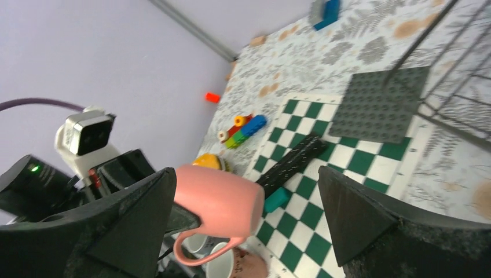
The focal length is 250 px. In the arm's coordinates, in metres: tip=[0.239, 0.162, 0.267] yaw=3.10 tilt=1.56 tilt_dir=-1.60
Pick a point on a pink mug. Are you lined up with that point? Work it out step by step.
Pink mug: pixel (220, 196)
Going straight down, the gripper lands at: (415, 254)
Gap right in the picture ≈ -0.110 m
Gap up in the picture ≈ 0.046 m
Picture right, in the arm's axes = (cos(yaw), sin(yaw)) = (cos(3.10), sin(3.10)) = (-0.999, 0.042)
Picture up, in the arm's axes = (-sin(yaw), cos(yaw)) = (-0.042, -0.999)
Move = gap right × picture right + gap up × picture up = -0.110 × (-0.999, 0.042) + 0.046 × (-0.042, -0.999) = (0.108, -0.051) m
New position = tip + move = (0.239, 0.162) + (0.108, -0.051) = (0.347, 0.111) m
Distance to move = √(0.108² + (-0.051)²) = 0.119 m
Lined up (within 0.02 m)? 0.119 ≥ 0.02, so no
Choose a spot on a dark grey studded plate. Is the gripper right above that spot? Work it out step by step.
Dark grey studded plate: pixel (376, 111)
Going straight down, the gripper lands at: (415, 254)
Gap right in the picture ≈ 0.027 m (measured parallel to the ground, though from here the point appears left of the landing spot)
Gap up in the picture ≈ 0.207 m
Picture right, in the arm's axes = (cos(yaw), sin(yaw)) = (cos(3.10), sin(3.10)) = (-0.999, 0.042)
Picture up, in the arm's axes = (-sin(yaw), cos(yaw)) = (-0.042, -0.999)
Move = gap right × picture right + gap up × picture up = 0.027 × (-0.999, 0.042) + 0.207 × (-0.042, -0.999) = (-0.036, -0.206) m
New position = tip + move = (0.239, 0.162) + (-0.036, -0.206) = (0.203, -0.044) m
Distance to move = √((-0.036)² + (-0.206)²) = 0.209 m
Lined up (within 0.02 m)? 0.209 ≥ 0.02, so no
